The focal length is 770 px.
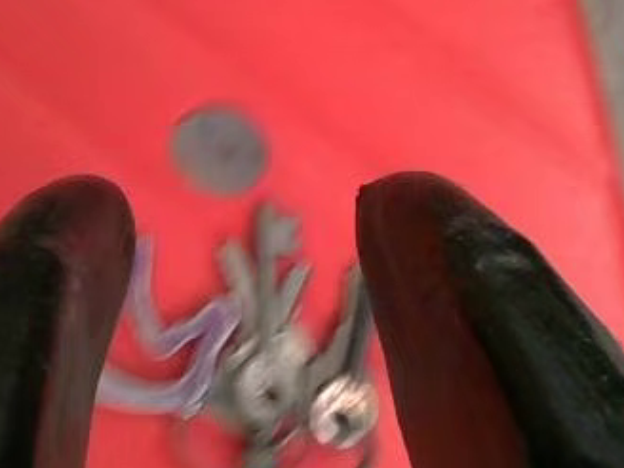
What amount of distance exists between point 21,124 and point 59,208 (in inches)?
6.57

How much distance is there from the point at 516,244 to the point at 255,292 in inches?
6.06

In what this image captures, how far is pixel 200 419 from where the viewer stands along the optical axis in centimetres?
21.5

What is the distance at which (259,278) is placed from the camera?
22.5 centimetres

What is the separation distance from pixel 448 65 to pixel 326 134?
0.153ft

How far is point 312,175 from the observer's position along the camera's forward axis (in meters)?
0.238

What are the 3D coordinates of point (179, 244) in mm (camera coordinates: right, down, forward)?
(-40, 3, 229)

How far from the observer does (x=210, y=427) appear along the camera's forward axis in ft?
0.704

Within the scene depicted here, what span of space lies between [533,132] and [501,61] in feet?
0.083

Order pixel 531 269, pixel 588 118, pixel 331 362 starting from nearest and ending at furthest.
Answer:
pixel 531 269
pixel 331 362
pixel 588 118

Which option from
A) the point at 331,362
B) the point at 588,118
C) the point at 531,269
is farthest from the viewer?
the point at 588,118

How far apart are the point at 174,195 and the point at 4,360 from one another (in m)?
0.175

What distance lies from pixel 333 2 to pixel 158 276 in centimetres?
10.7

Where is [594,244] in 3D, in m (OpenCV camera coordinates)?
(0.084, 0.002, 0.244)

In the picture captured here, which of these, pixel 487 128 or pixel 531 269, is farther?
pixel 487 128

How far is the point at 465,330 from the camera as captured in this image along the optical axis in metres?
0.070

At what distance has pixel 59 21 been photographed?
0.240 meters

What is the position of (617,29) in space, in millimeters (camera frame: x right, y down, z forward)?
(286, -195, 748)

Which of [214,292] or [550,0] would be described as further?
[550,0]

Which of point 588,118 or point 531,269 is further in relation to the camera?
point 588,118

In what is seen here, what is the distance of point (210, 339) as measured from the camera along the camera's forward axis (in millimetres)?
217

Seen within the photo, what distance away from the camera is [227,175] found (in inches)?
9.28

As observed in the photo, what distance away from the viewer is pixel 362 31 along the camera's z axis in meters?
0.250
